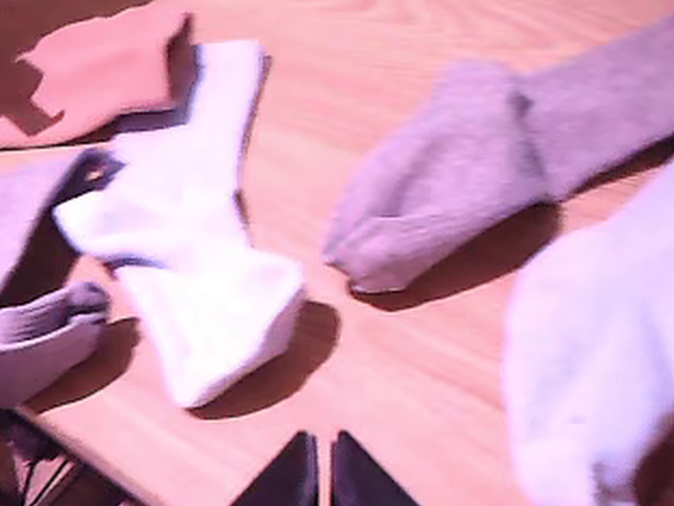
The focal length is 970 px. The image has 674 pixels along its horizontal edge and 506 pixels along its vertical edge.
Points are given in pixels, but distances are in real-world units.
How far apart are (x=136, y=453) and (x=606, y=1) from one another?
312 mm

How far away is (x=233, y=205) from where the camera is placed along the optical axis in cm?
43.7

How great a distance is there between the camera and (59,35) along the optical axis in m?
0.558

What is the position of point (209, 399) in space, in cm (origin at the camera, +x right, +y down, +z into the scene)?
(-4.7, 5.5, 36.2)

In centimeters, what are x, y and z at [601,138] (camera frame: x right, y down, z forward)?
(11.1, -4.8, 41.1)

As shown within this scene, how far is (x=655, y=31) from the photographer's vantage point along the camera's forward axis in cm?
44.7

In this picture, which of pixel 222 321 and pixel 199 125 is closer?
pixel 222 321

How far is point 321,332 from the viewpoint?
38.1 centimetres

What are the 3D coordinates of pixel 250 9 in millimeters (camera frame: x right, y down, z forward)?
(-48, -135, 540)

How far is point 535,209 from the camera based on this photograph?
0.400 metres

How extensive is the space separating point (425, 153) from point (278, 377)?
0.106 meters

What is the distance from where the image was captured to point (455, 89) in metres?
0.417

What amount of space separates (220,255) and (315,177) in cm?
6.2

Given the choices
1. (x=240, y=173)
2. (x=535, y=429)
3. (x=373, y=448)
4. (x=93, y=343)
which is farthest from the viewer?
(x=240, y=173)

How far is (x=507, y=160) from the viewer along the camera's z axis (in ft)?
1.255

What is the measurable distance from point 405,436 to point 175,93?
23.8 cm

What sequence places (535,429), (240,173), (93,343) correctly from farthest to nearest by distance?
(240,173) > (93,343) > (535,429)

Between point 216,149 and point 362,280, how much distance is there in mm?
129

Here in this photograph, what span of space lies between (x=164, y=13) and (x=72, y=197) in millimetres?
150

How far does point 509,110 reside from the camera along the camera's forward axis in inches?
16.02

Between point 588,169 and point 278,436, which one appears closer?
point 278,436

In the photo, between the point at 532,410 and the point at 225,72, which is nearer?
the point at 532,410

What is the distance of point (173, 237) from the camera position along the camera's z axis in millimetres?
420
